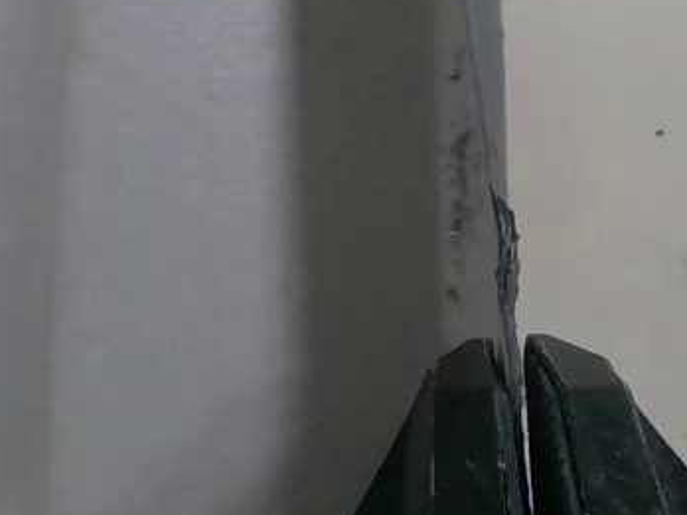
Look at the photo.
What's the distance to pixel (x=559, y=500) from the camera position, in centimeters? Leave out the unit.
6.7
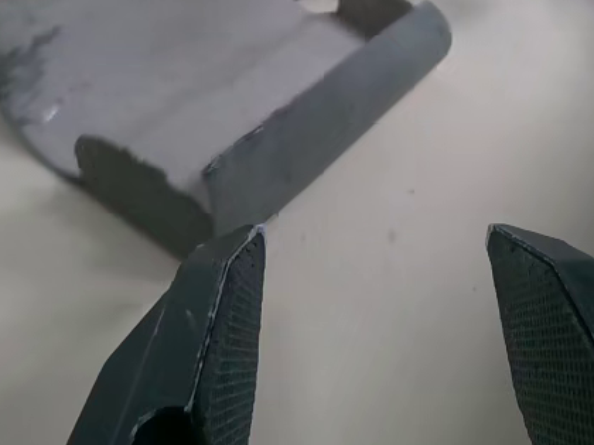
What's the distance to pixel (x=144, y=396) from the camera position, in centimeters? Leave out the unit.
6.2
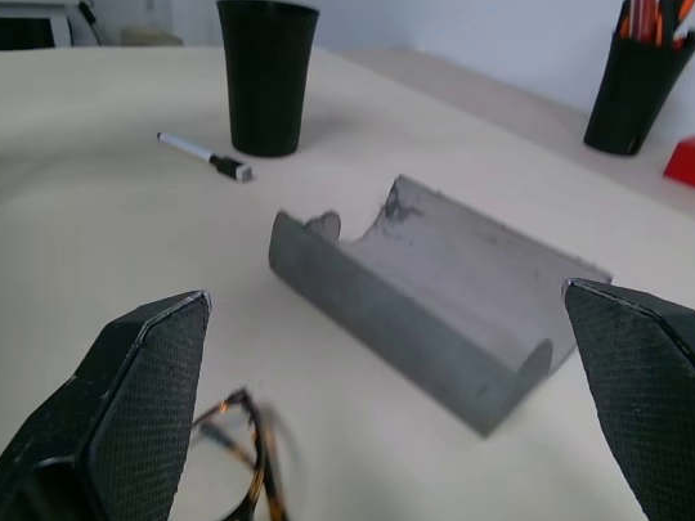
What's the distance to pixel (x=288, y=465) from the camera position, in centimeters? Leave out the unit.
19.7
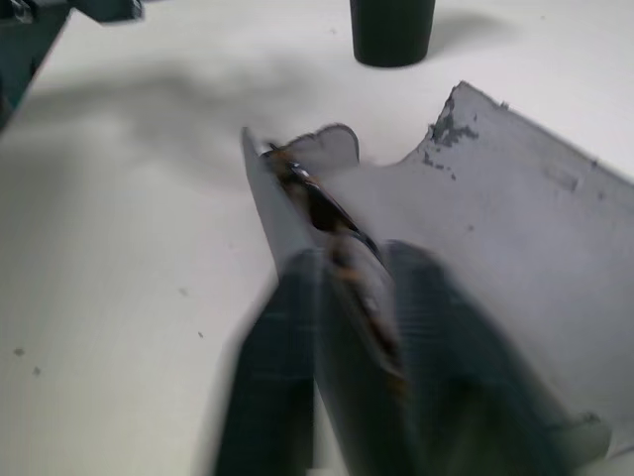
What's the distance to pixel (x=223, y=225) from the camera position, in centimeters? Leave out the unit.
18.5
